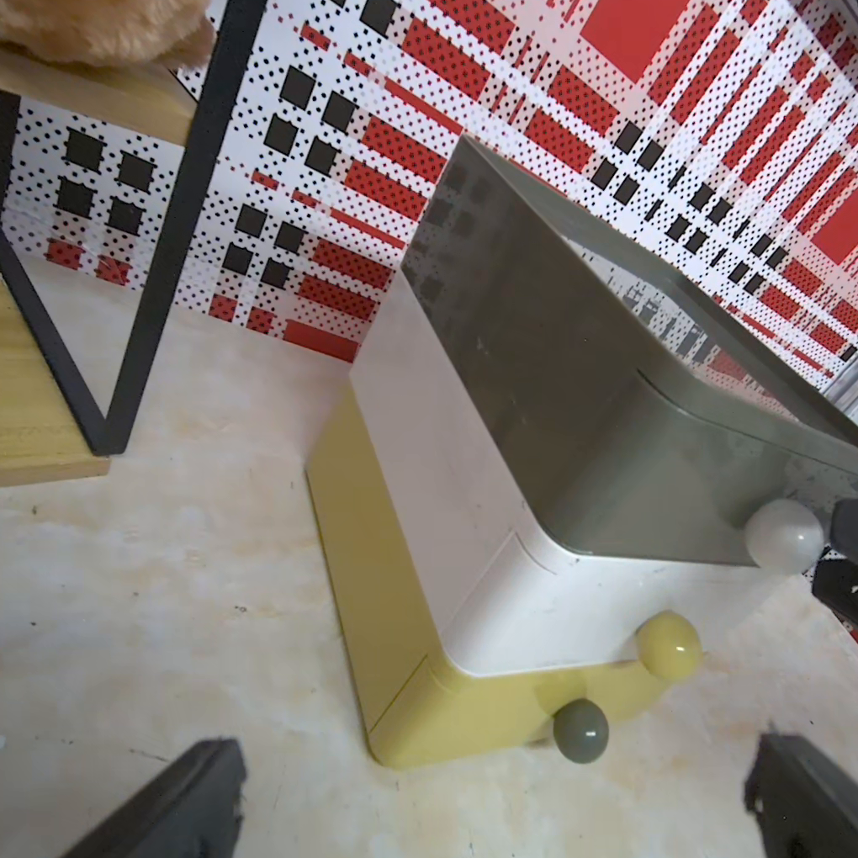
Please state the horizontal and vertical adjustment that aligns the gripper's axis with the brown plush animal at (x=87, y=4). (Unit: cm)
left 10.6 centimetres and up 11.7 centimetres
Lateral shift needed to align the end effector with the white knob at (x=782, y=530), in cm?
right 11.0 centimetres
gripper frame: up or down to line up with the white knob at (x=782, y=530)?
down
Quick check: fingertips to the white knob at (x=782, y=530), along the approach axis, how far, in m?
0.120 metres
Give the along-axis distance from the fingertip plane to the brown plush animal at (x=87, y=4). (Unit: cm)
11.6 centimetres
